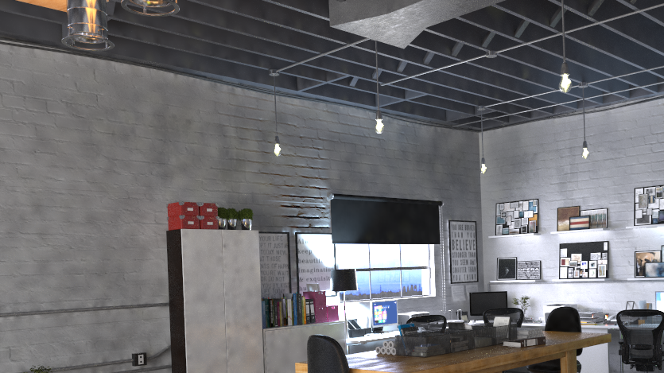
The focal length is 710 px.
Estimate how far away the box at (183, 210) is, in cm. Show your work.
Edge pixels: (167, 209), (198, 209)
Real size ≈ 30.3 cm
Size in pixels = 198 - 167 = 31 px
Distance = focal length × real size / size in pixels = 710 × 30.3 / 31 = 694.0 cm
